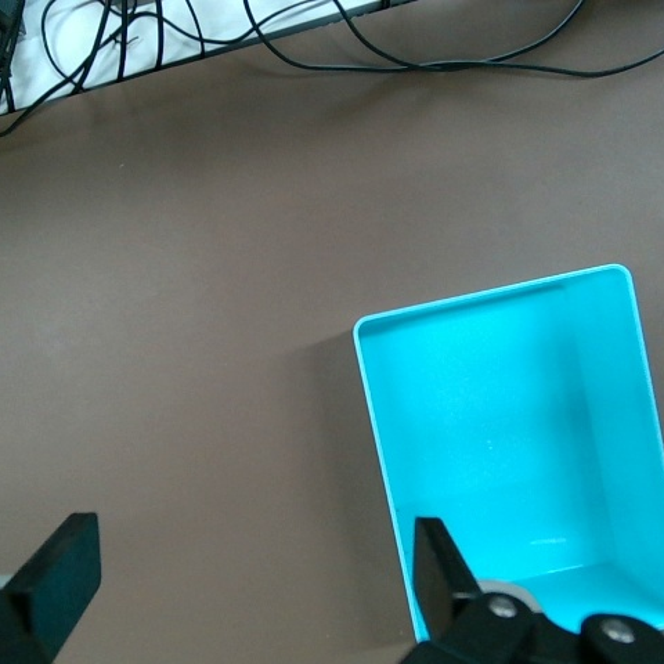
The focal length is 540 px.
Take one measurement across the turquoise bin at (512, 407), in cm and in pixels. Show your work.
Real size ~ 25.4 cm
Edge pixels: (388, 494), (661, 442)
Apparent size = sqrt((661 - 388)**2 + (494 - 442)**2) = 278 px
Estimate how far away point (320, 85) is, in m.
0.563
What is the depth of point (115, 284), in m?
0.575
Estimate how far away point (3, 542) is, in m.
0.583
